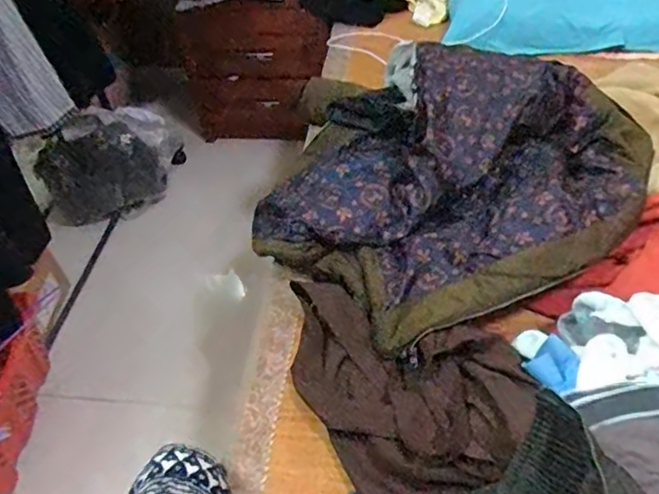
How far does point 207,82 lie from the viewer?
1735mm

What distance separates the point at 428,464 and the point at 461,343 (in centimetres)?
15.5

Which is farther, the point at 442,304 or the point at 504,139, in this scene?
the point at 504,139

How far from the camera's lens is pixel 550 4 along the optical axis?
130.8cm

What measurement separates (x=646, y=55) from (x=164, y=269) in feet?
4.87

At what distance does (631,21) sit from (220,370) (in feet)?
3.90

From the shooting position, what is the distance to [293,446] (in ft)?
2.38

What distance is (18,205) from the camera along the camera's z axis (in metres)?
1.16

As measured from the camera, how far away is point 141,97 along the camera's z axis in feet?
5.61

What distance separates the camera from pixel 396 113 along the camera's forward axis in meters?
1.00

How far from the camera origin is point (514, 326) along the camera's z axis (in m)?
0.83

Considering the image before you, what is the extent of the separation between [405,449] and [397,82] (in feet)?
2.06

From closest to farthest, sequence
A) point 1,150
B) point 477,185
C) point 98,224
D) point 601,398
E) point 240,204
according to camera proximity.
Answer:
point 601,398
point 477,185
point 1,150
point 98,224
point 240,204

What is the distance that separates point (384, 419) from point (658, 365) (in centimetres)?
30.8

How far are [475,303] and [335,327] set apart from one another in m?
0.19

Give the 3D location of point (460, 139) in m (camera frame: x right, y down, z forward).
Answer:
(0.191, -0.157, 0.851)

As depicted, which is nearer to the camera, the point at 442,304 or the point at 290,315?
the point at 442,304

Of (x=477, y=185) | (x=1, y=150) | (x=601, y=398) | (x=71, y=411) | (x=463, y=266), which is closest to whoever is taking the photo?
(x=601, y=398)

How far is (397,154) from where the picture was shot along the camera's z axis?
946 millimetres

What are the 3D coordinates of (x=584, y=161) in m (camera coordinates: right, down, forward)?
(0.381, -0.129, 0.870)

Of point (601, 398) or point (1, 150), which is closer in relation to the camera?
point (601, 398)

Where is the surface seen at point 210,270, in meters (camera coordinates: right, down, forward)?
(-0.406, 0.078, 2.032)

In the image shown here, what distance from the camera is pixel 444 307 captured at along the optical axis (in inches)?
30.10
